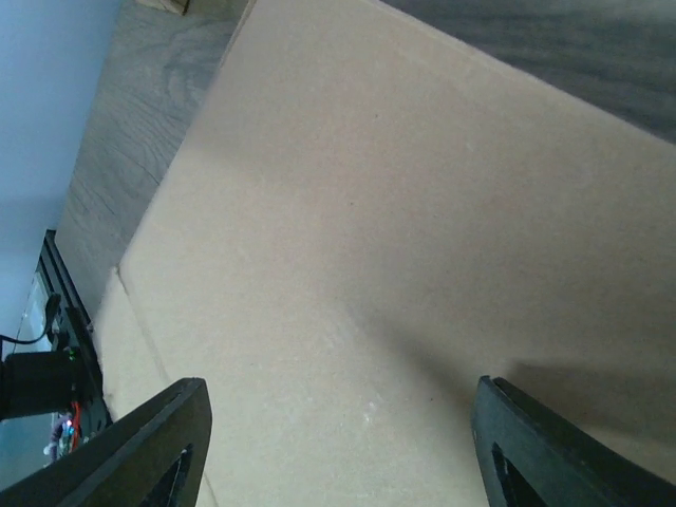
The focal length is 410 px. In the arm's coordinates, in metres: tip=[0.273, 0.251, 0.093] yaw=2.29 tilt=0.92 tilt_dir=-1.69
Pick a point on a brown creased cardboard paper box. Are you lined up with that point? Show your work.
Brown creased cardboard paper box: at (388, 221)
Spot straight below the gripper: (490, 375)
Error right in the picture ≈ -0.044 m
Error up in the picture ≈ 0.069 m
Picture right, in the arm's axes = (cos(yaw), sin(yaw)) = (cos(2.29), sin(2.29)) = (-0.659, 0.752)
Picture up, in the arm's axes = (-sin(yaw), cos(yaw)) = (-0.752, -0.659)
Move = error right · picture right + error up · picture up = -0.044 · (-0.659, 0.752) + 0.069 · (-0.752, -0.659) = (-0.023, -0.079) m
Target = tip + move = (0.273, 0.251) + (-0.023, -0.079) = (0.250, 0.172) m
Distance to move = √((-0.023)² + (-0.079)²) = 0.082 m
Lined up (within 0.02 m)? 0.082 ≥ 0.02, so no
